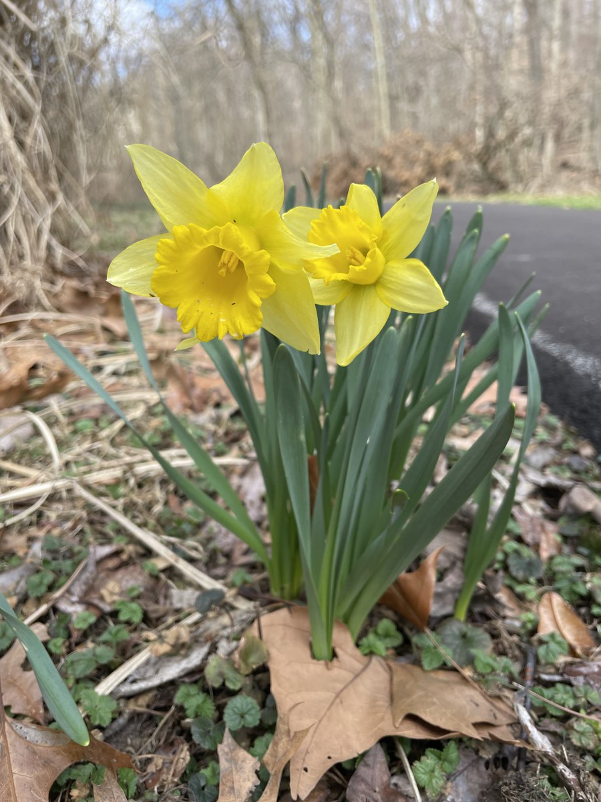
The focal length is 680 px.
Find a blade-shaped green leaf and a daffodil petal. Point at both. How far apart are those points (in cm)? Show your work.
Blade-shaped green leaf: pixel (181, 429), depth ~ 37.5 cm
Daffodil petal: pixel (175, 190), depth ~ 25.9 cm
Offset in the image plane ~ 9.7 cm
Depth offset = 37.5 - 25.9 = 11.6 cm
Straight-line distance = sqrt(offset in the image plane**2 + depth offset**2) = sqrt(9.7**2 + 11.6**2) = 15.1 cm
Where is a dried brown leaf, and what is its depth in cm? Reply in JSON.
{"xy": [446, 704], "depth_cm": 32.0}
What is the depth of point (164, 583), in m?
0.43
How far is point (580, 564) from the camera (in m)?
0.41
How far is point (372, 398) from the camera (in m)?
0.29
